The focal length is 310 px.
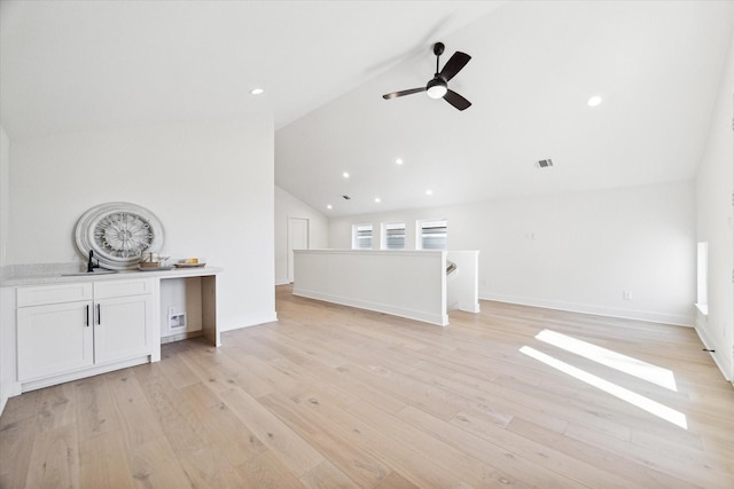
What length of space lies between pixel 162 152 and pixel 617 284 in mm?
6512

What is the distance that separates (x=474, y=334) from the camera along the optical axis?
150 inches

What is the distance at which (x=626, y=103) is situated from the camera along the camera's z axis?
354cm

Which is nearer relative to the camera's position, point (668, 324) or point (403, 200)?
point (668, 324)

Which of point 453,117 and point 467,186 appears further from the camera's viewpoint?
point 467,186

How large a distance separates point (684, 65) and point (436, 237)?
5026 mm

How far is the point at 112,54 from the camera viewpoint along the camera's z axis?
1.97 meters

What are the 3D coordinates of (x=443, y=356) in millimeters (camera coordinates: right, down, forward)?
(747, 1102, 3066)

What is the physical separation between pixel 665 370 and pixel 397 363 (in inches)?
92.0

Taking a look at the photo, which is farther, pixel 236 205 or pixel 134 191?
pixel 236 205

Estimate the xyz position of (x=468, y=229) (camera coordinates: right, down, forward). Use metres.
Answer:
(2.18, -0.32, 6.71)

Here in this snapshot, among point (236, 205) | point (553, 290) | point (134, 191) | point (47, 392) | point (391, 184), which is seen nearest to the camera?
point (47, 392)

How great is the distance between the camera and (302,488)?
1406 millimetres

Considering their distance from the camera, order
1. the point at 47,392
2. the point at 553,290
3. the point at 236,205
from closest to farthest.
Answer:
1. the point at 47,392
2. the point at 236,205
3. the point at 553,290

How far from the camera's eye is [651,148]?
158 inches

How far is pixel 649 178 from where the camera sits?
4.47 m

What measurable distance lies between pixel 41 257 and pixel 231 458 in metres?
2.75

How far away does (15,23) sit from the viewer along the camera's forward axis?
1.49 metres

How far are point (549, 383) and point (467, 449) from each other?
1213mm

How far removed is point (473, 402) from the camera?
2.18 metres

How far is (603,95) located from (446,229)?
3947mm

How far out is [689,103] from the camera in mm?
3365

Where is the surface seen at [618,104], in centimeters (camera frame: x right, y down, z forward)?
(288, -160, 357)
